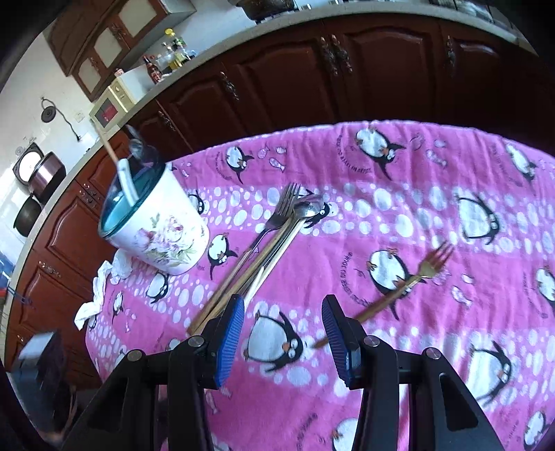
> Would you say the spot at pixel (407, 319) is behind the spot at pixel (301, 230), depth-wise, from the camera's view?
No.
> Who's farther from the camera here, the spot at pixel (383, 319) or the spot at pixel (305, 260)?
The spot at pixel (305, 260).
> what is distance of the spot at pixel (348, 77) to the camera
A rough figure will do.
53 cm.
> Has the spot at pixel (310, 302) got more than 34 cm of space between it and the camera?
No.
> What's the camera's distance to the spot at pixel (222, 196)? A rough figure will do.
30 cm.
> Distance, the spot at pixel (222, 196) to the spot at pixel (310, 302)? A rough figure will do.
21 cm.
